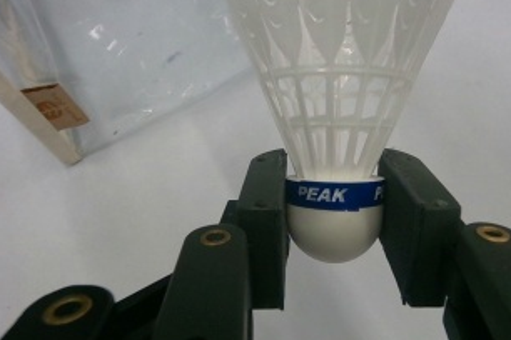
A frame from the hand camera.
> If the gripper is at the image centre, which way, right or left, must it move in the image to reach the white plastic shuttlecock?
right
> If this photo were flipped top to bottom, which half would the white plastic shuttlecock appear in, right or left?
right
